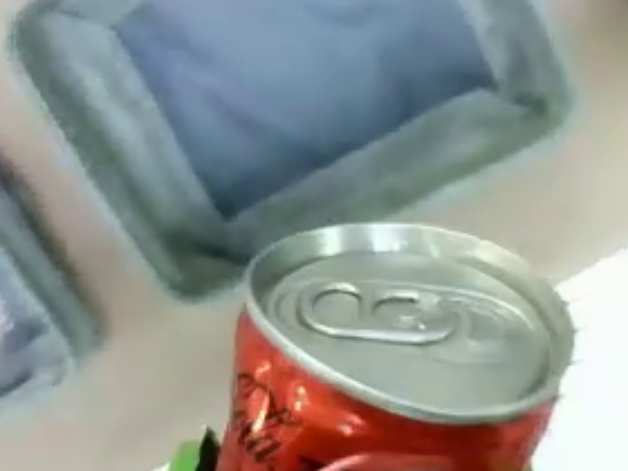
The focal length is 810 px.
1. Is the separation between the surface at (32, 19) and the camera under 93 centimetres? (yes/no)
Yes.
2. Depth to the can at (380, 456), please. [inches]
4.2 inches.
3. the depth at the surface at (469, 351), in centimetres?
11.5 centimetres.
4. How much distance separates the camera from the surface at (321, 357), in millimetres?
110 millimetres.
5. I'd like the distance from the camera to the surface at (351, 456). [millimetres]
108 millimetres.
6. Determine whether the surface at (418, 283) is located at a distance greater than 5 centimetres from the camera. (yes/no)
Yes.
